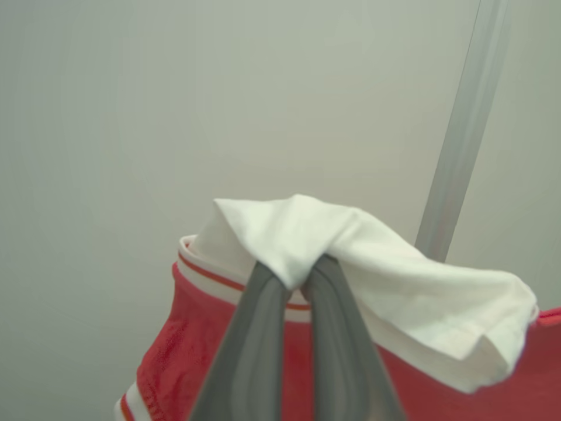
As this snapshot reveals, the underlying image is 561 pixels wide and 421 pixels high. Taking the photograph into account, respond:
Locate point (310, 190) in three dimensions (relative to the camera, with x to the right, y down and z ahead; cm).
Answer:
(4.7, -3.1, 44.5)

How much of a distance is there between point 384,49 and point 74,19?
1.360 feet

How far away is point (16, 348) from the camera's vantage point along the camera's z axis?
0.41 metres

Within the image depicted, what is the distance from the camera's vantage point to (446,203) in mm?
504

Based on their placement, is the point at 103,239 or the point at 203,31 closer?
the point at 203,31

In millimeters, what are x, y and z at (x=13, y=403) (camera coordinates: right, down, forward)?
(-418, 302, 431)

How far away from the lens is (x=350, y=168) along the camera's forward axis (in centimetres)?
45.0

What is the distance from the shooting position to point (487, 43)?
0.43m

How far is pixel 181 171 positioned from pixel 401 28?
0.39 meters

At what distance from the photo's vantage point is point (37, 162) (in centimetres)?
35.9

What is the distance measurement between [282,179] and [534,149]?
48.5cm

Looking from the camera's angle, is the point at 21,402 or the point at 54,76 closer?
the point at 54,76

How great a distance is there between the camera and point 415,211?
0.50 meters

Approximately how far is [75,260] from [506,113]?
728 millimetres

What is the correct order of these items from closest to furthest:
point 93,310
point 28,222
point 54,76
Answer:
point 54,76 < point 28,222 < point 93,310

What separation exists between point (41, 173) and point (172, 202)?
0.545 ft

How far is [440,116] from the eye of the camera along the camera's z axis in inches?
18.06

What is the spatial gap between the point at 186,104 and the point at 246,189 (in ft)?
0.47

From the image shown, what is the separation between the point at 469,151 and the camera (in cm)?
48.3

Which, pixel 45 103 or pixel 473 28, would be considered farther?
pixel 473 28

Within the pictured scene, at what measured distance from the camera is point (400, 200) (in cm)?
48.3

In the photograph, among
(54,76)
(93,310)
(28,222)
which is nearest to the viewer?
(54,76)

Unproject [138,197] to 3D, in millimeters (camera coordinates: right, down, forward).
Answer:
(-197, -18, 396)
